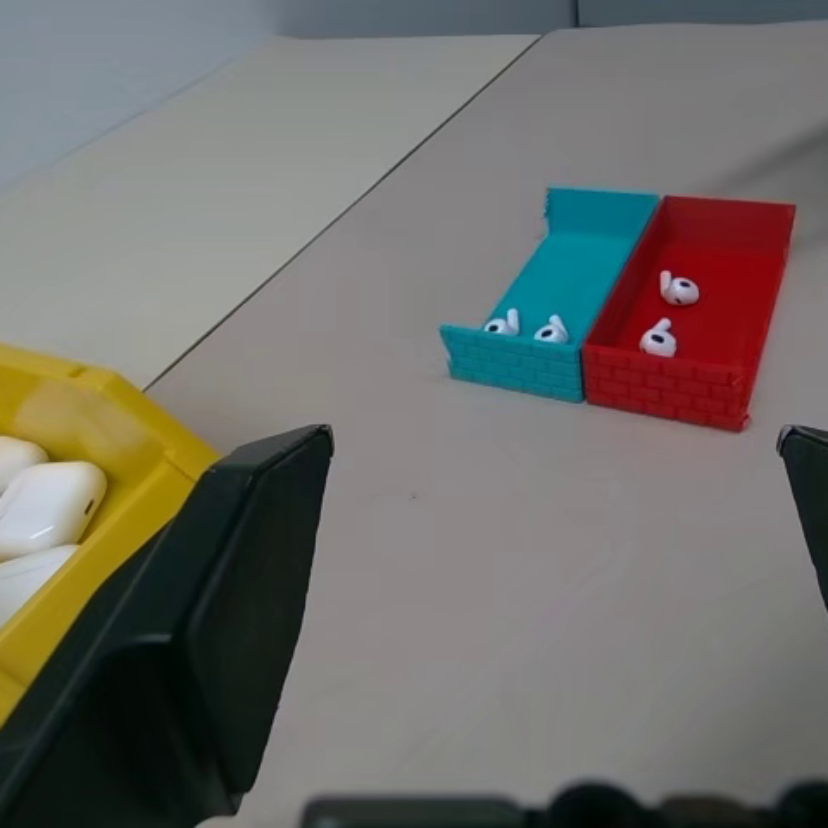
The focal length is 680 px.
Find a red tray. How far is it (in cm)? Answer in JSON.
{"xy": [720, 242], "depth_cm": 37.9}
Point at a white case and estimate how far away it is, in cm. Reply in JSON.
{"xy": [45, 509], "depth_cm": 28.2}
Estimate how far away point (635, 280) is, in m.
0.352
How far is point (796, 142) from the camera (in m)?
0.465
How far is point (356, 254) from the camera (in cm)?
45.4
